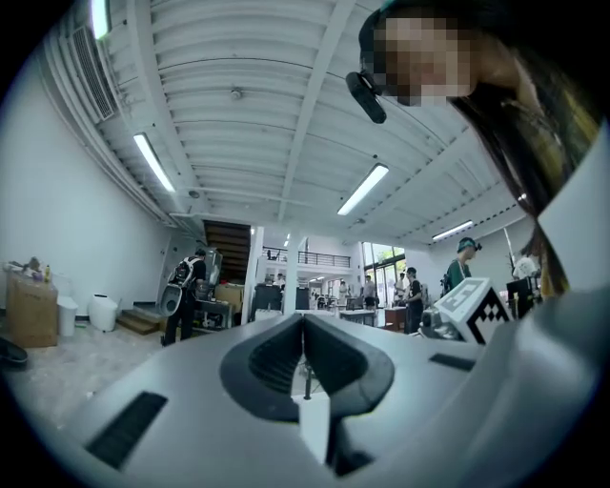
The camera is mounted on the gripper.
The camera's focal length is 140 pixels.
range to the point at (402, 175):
72.1 in
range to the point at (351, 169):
73.8 in
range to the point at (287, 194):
90.1 in
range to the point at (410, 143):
51.7 in
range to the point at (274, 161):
71.8 in
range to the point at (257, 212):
119.9 in
